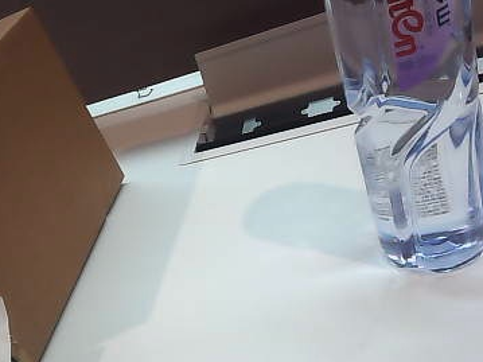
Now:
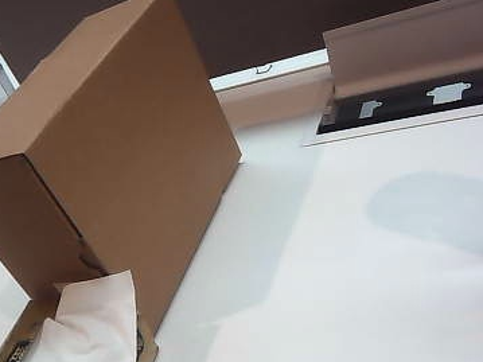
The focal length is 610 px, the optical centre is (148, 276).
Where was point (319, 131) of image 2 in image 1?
[197, 149]
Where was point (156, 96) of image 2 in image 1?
[25, 117]
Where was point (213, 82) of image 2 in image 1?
[91, 108]
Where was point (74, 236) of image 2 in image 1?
out of view
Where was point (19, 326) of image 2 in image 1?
out of view
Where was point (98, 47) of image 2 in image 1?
out of view
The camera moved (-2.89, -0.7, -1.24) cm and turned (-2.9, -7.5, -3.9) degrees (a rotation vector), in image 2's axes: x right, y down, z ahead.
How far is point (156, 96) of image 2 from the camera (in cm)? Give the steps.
In image 1: (25, 117)
Lens distortion: small
Corrected for the turn = (25, 117) rotated by (2.9, 7.5, 3.9) degrees = (117, 81)
Disparity in x = 117 − 156 = -39 px
Pixels from centre = 117 − 148 = -31 px
Depth = (focal length × move right − pixels from centre × move ahead) / disparity = (610 × (-2.89) − (-31) × (-1.24)) / (-39) = (-1762.9 − 38.44) / (-39) = -1801.34 / (-39) = 46.2 cm
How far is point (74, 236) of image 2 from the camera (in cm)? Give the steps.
In image 1: out of view, so can't triangulate
Depth by eye ≈ 39.6 cm
